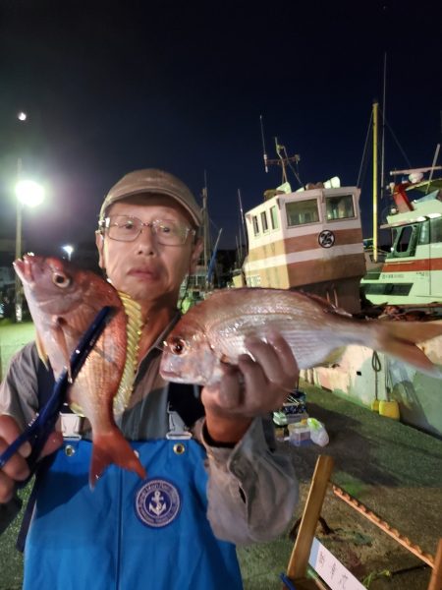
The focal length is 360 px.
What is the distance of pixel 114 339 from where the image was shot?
1.39 metres

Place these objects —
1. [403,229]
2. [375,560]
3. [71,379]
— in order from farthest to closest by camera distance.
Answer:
[403,229], [375,560], [71,379]

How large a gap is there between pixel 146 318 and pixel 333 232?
45.2 feet

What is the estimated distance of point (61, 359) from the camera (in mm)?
1341

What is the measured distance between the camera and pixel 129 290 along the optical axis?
1687mm

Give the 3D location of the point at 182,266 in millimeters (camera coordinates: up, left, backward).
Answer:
(138, 192, -1782)

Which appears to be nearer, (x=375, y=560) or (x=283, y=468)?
(x=283, y=468)

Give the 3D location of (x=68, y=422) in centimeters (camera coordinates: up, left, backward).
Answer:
(-58, 69, -164)

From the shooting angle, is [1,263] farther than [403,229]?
Yes

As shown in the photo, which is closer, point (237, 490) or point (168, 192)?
point (237, 490)

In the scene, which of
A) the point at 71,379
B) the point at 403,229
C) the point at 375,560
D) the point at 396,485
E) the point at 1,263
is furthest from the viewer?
the point at 1,263

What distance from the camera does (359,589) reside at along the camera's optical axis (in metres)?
2.39

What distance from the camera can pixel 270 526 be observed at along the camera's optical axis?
149 centimetres

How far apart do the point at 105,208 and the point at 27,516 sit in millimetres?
1468

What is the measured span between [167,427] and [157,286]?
0.66 metres

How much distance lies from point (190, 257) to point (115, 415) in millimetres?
840

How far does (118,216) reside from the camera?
5.76ft

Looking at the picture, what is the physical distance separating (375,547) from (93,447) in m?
3.96

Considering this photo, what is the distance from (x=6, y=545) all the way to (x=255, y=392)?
425cm

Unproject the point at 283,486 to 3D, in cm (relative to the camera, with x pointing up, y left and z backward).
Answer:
(-81, -26, -152)

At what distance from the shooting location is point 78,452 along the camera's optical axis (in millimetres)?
1628

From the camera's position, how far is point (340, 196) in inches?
580

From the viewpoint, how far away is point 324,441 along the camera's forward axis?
6.41 m
